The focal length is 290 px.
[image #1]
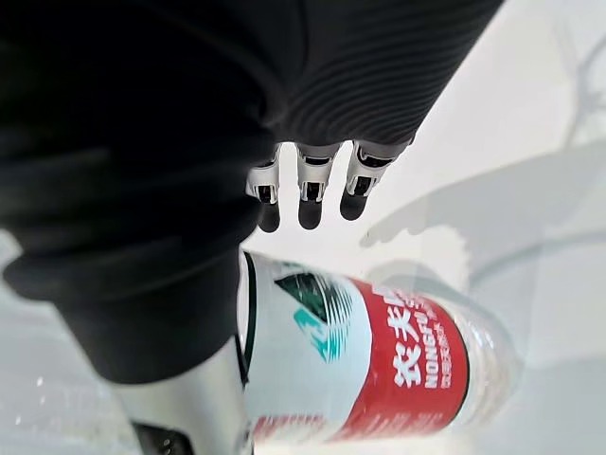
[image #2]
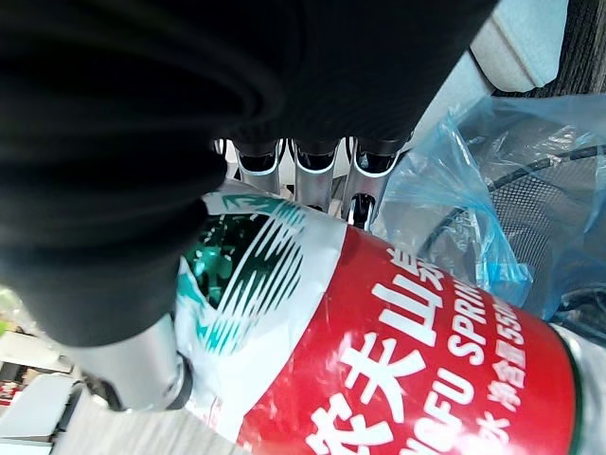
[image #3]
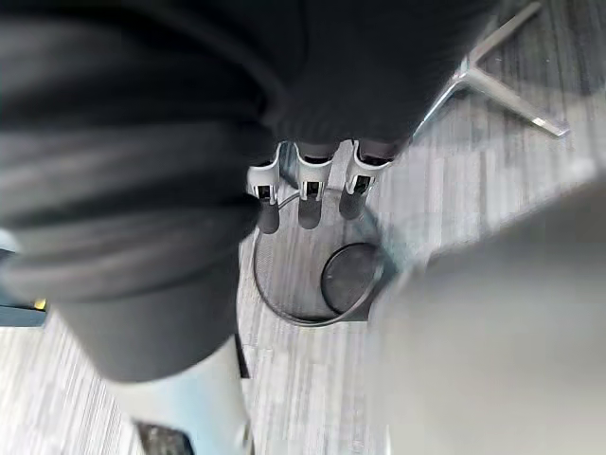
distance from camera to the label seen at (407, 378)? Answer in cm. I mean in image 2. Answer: roughly 7.0 cm
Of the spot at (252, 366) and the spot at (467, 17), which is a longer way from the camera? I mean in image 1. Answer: the spot at (252, 366)
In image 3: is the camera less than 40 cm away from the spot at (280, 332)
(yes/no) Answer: no
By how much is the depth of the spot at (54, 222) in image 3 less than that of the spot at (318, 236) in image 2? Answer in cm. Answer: 3.9 cm
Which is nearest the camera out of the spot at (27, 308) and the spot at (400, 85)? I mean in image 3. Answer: the spot at (400, 85)
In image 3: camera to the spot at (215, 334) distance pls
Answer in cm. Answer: roughly 6.5 cm
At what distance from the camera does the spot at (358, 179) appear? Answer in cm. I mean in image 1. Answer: roughly 12.9 cm
